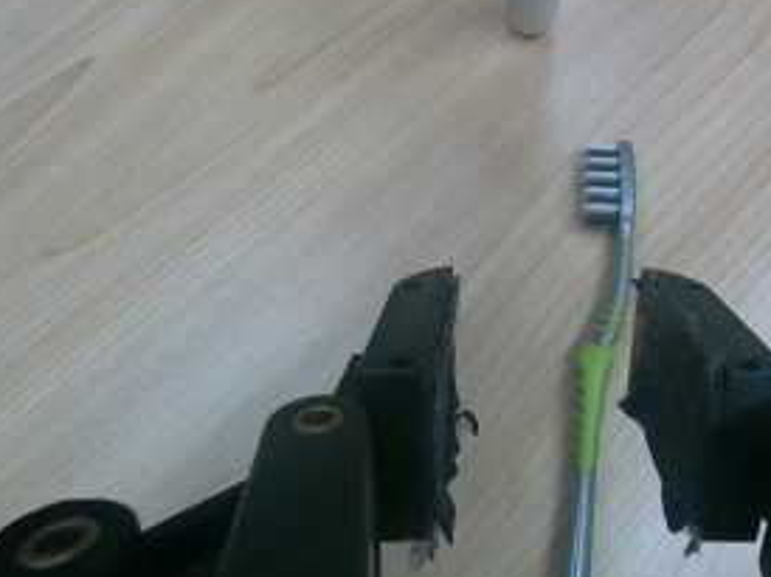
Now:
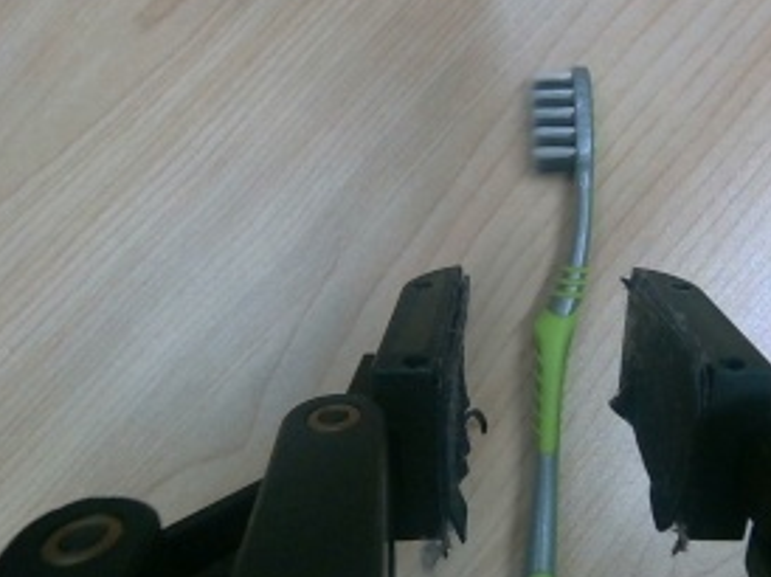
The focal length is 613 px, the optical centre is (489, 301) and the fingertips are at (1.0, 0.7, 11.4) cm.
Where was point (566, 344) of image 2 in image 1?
[606, 373]
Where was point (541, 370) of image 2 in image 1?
[583, 394]
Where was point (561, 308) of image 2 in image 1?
[602, 340]
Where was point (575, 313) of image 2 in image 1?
[615, 346]
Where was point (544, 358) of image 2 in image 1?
[586, 384]
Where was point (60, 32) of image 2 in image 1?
[187, 90]
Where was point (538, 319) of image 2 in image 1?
[581, 350]
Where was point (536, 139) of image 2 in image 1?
[585, 196]
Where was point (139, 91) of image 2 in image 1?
[247, 139]
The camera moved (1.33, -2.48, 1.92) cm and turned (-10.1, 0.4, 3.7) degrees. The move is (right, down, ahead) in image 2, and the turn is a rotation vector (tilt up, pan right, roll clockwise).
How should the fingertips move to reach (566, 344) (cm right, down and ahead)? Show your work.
Match in image 1: (606, 373)
Lens distortion: small
With the camera's turn undone = (606, 373) rotated by (10.1, -0.4, -3.7) degrees = (602, 257)
Disparity in y = 257 - 344 = -87 px
Pixels from centre = 257 - 301 = -44 px
Depth = (focal length · move down - pixels from centre · move ahead) / disparity = (613 · (-2.48) - (-44) · 1.92) / (-87) = (-1520.24 - (-84.48)) / (-87) = -1435.76 / (-87) = 16.5 cm
Right of the camera = (x - centre x) · depth / focal length = (566 - 489) · 16.5 / 613 = 2.1 cm
Down from the camera = (y - centre y) · depth / focal length = (344 - 301) · 16.5 / 613 = 1.2 cm
Offset = (right, down, depth) - fingertips = (2.1, 1.2, 16.5) - (1.0, 0.7, 11.4) = (1.1, 0.5, 5.1) cm
Is that point where the fingertips would close? no
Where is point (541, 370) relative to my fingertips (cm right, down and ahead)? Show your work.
Match in image 1: (583, 394)
Lens distortion: small
With the camera's turn undone = (583, 394) rotated by (10.1, -0.4, -3.7) degrees = (580, 279)
Disparity in y = 279 - 370 = -91 px
Pixels from centre = 279 - 301 = -22 px
Depth = (focal length · move down - pixels from centre · move ahead) / disparity = (613 · (-2.48) - (-22) · 1.92) / (-91) = (-1520.24 - (-42.24)) / (-91) = -1478 / (-91) = 16.2 cm
Right of the camera = (x - centre x) · depth / focal length = (541 - 489) · 16.2 / 613 = 1.4 cm
Down from the camera = (y - centre y) · depth / focal length = (370 - 301) · 16.2 / 613 = 1.8 cm
Offset = (right, down, depth) - fingertips = (1.4, 1.8, 16.2) - (1.0, 0.7, 11.4) = (0.4, 1.1, 4.8) cm
Is that point where the fingertips would close? no
